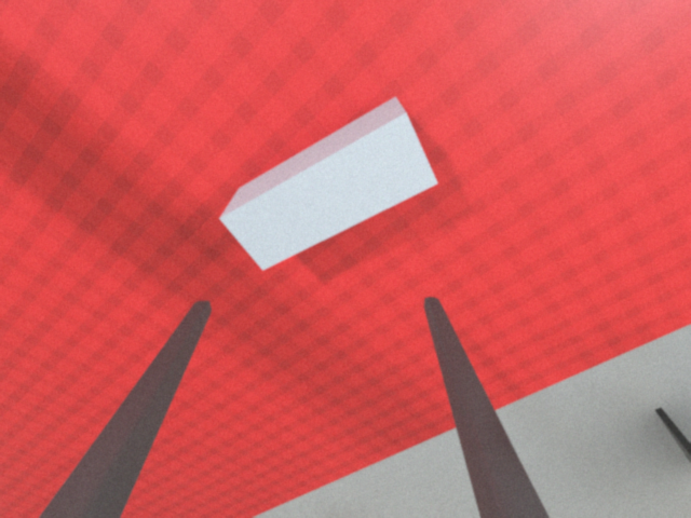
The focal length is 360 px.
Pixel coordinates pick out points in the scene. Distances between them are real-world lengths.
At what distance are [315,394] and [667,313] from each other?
358 mm

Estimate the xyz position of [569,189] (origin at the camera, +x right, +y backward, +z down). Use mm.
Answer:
(169, -273, -53)

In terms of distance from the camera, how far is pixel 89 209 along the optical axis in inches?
11.19

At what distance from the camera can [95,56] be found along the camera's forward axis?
0.743 feet

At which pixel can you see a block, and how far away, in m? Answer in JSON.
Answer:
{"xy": [330, 186], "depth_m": 0.219}

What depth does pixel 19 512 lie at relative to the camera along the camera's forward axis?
1.877ft

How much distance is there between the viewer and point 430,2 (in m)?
0.21

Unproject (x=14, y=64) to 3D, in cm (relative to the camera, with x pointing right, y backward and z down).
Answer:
(-20.9, -22.9, -12.3)

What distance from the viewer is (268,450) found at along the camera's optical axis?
47.2cm

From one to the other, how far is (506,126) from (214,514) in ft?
2.20

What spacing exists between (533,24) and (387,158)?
0.12 meters

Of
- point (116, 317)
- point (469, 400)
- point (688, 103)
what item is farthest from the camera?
point (116, 317)

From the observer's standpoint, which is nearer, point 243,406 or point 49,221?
point 49,221

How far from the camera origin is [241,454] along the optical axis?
1.569 feet

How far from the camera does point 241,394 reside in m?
0.41

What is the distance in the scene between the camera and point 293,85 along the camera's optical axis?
9.26 inches

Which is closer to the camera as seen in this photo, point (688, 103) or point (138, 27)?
point (138, 27)

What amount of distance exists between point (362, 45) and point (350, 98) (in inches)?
1.22
